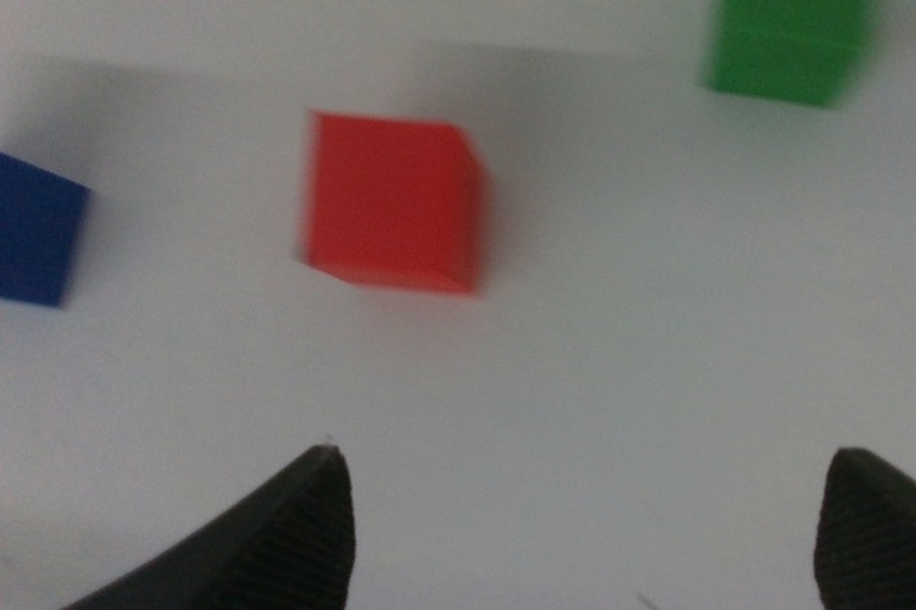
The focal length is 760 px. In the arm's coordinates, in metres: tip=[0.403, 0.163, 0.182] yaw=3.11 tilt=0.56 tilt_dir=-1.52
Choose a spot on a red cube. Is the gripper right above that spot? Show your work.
Red cube: pixel (392, 200)
Where the gripper would land: (581, 489)
Offset right in the picture ≈ -0.058 m
Offset up in the picture ≈ 0.090 m
Picture right, in the arm's axes = (cos(yaw), sin(yaw)) = (cos(3.11), sin(3.11)) = (-1.000, 0.032)
Picture up, in the arm's axes = (-sin(yaw), cos(yaw)) = (-0.032, -1.000)
Move = offset right × picture right + offset up × picture up = -0.058 × (-1.000, 0.032) + 0.090 × (-0.032, -1.000) = (0.055, -0.092) m
Target = tip + move = (0.403, 0.163) + (0.055, -0.092) = (0.458, 0.071) m
Distance to move = √(0.055² + (-0.092)²) = 0.107 m
Lined up (within 0.02 m)? 0.107 ≥ 0.02, so no
